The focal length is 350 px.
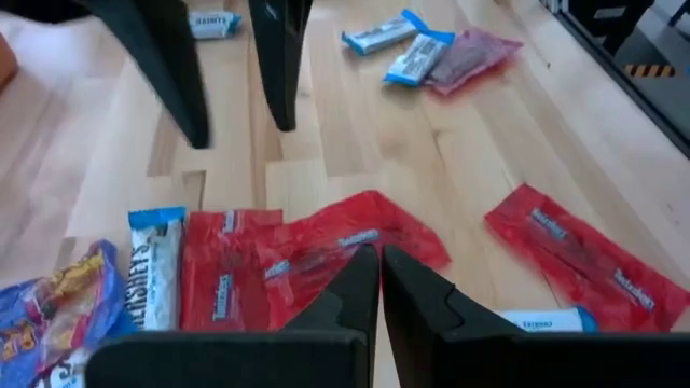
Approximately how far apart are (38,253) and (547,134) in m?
0.37

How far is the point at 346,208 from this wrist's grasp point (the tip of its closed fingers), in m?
0.13

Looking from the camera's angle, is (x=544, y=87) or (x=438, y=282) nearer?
(x=438, y=282)

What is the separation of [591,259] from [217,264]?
0.23 m

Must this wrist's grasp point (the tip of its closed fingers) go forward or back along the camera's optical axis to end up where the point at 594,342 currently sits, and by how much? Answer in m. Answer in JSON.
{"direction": "back", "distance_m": 0.075}

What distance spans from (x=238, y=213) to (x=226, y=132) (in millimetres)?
84

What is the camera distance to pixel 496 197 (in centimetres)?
24.4

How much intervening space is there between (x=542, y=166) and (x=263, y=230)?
8.18 inches

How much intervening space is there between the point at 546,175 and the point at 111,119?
348 millimetres

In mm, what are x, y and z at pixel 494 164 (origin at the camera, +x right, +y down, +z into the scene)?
(110, -25, 261)

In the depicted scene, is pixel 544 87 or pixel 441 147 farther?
pixel 544 87

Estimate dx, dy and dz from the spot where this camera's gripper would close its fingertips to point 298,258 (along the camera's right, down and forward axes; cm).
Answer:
(-4.0, 1.8, 10.3)

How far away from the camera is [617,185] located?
0.819 ft

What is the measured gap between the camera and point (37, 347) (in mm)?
176

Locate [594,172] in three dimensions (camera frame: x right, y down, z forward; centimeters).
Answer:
(18.3, -1.8, 25.6)

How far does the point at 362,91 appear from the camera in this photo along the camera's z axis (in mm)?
309

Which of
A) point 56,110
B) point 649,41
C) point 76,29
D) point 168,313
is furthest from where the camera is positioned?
point 649,41

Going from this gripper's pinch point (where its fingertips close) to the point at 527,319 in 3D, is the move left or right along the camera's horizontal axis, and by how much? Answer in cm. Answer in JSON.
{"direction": "right", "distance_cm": 8.7}

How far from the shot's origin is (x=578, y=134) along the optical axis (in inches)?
10.99

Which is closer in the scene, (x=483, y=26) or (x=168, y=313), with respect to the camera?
(x=168, y=313)

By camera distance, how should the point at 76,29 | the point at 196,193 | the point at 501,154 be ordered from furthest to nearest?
the point at 76,29
the point at 501,154
the point at 196,193

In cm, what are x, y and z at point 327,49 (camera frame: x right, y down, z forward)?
(-2.1, -14.7, 34.5)

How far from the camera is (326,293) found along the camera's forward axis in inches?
2.84

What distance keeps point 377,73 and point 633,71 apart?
2032 mm

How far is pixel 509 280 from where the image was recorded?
20.9 centimetres

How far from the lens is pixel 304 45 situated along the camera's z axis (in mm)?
349

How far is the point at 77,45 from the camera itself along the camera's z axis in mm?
348
